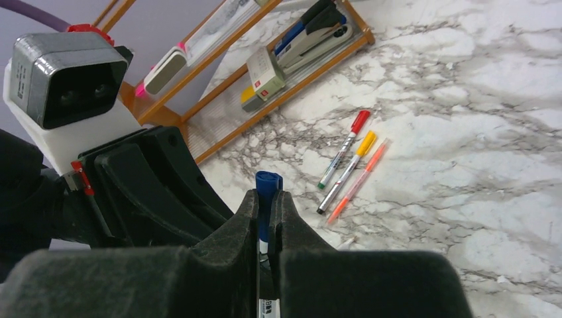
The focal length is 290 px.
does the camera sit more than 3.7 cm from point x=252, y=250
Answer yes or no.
Yes
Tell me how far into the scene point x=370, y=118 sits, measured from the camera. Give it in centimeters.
44.6 cm
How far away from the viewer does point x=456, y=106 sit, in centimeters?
37.6 cm
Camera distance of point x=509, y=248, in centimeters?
28.8 cm
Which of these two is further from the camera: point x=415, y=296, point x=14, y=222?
Point x=14, y=222
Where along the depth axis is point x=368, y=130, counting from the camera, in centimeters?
43.9 cm
